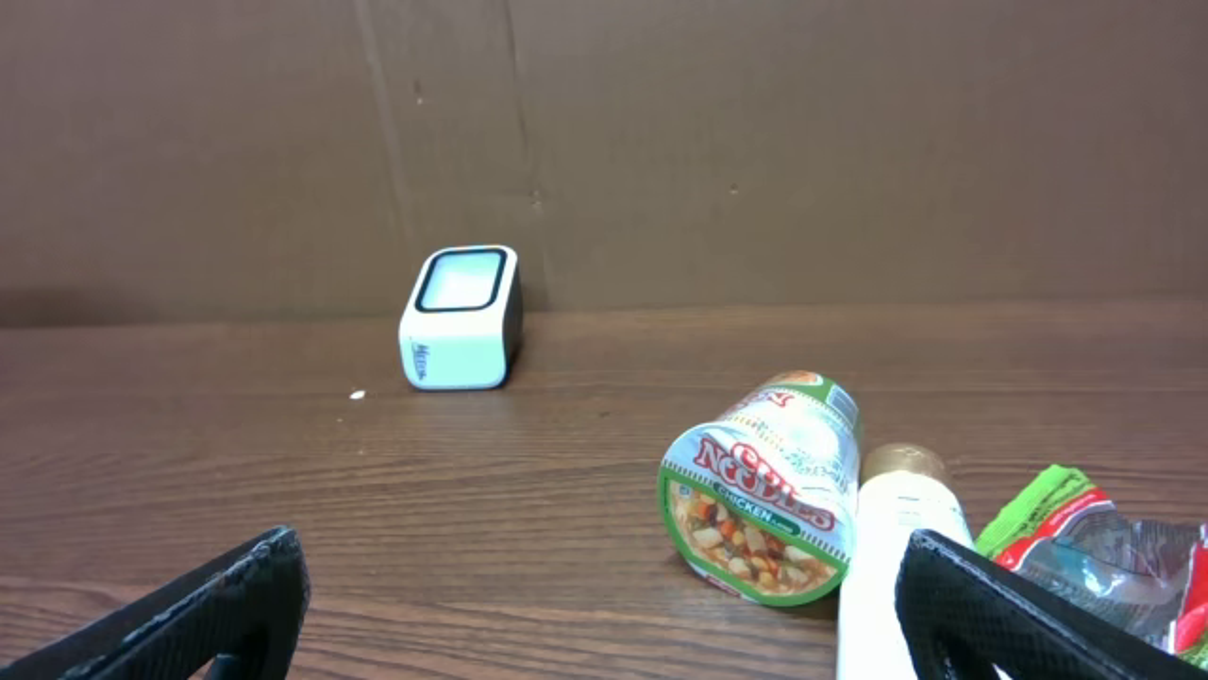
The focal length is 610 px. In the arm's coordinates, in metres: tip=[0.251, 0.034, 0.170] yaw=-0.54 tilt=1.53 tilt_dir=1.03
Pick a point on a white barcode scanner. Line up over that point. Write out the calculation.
White barcode scanner: at (463, 314)
Spot straight below the gripper: below the image
Offset right in the image ≈ -0.125 m
Offset up in the image ≈ 0.389 m
Image right, in the arm's axes = (cos(yaw), sin(yaw)) = (cos(-0.54), sin(-0.54)) = (0.858, -0.514)
Image up, in the arm's axes = (-sin(yaw), cos(yaw)) = (0.514, 0.858)
Move = offset right * image right + offset up * image up = -0.125 * (0.858, -0.514) + 0.389 * (0.514, 0.858) = (0.093, 0.398) m
Target = tip + move = (0.251, 0.034) + (0.093, 0.398) = (0.344, 0.432) m
Length of the move = sqrt(0.093^2 + 0.398^2) = 0.409 m
Lined up already (within 0.02 m)? 0.409 >= 0.02, so no
